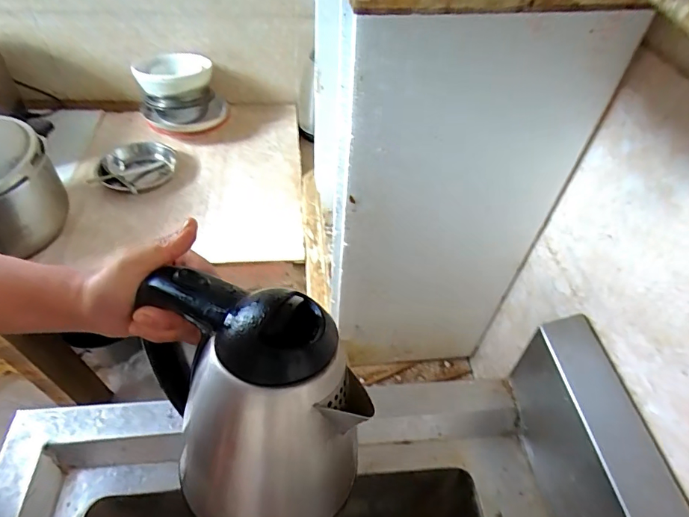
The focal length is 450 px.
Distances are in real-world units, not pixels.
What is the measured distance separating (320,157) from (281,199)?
0.144 meters

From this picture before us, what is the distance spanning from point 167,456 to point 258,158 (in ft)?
2.338

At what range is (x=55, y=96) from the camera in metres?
1.081

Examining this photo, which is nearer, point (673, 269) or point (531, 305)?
point (673, 269)

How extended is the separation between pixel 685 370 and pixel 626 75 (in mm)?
255

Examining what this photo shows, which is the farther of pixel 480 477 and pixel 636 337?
pixel 480 477

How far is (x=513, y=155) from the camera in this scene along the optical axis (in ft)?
1.388

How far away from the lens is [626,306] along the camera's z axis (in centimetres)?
41.4

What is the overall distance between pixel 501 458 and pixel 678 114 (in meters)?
0.382

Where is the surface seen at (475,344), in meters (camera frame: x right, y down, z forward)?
(0.214, 0.140, 0.742)

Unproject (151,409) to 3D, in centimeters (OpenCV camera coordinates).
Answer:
(-21.5, 16.8, 50.5)

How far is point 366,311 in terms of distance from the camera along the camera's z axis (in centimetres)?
63.5

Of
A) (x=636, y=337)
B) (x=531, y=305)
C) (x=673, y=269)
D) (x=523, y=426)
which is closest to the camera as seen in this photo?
(x=673, y=269)

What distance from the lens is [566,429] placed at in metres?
0.490

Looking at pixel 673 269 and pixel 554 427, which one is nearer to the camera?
pixel 673 269

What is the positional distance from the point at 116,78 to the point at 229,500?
1066 mm

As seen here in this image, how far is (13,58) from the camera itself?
40.52 inches

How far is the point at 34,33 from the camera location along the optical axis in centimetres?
101.3

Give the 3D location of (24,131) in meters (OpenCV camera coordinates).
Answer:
(-0.544, -0.217, 0.773)

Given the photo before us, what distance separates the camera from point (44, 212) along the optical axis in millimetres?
813

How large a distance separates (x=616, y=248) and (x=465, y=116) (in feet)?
0.650

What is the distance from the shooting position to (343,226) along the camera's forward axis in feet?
1.654

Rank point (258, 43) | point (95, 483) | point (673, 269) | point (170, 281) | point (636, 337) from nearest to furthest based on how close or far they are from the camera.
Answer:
point (170, 281)
point (673, 269)
point (636, 337)
point (95, 483)
point (258, 43)
